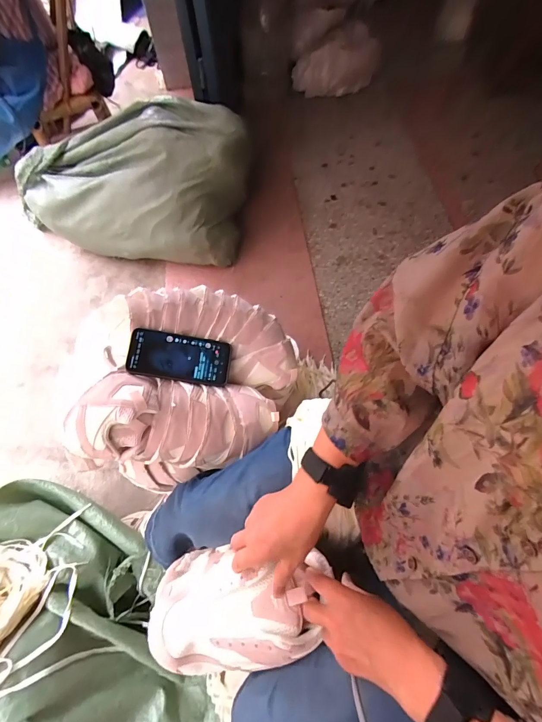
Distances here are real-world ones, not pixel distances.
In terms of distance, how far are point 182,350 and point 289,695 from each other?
0.469 meters

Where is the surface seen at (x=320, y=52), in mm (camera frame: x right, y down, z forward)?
(232, -1435, 1574)

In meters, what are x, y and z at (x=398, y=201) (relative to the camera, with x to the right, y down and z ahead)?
(0.495, -0.617, 1.309)

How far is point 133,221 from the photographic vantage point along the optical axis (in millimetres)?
1023

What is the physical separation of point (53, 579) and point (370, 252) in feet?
4.059

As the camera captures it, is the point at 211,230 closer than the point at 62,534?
No

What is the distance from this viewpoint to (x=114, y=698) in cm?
60.6

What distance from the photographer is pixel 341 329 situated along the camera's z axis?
1066 mm

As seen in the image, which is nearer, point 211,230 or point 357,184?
point 211,230

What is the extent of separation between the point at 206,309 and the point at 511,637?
21.75 inches

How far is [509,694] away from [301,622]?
202 mm

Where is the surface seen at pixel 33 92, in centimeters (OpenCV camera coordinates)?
(-82.7, -93.6, 117.6)

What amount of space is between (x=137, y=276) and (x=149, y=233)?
0.760 ft

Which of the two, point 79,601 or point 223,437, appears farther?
point 79,601

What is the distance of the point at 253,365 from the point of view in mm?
617

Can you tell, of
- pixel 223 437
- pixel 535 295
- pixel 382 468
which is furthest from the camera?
pixel 223 437

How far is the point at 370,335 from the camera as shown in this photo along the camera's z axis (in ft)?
1.085

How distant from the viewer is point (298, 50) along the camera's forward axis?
5.587 feet

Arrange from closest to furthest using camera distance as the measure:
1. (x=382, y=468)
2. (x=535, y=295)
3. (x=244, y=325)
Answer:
1. (x=535, y=295)
2. (x=382, y=468)
3. (x=244, y=325)

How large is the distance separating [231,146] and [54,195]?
575 mm

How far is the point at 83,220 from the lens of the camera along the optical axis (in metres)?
1.051

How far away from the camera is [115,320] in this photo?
0.677 metres

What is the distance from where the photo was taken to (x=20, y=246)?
4.488ft
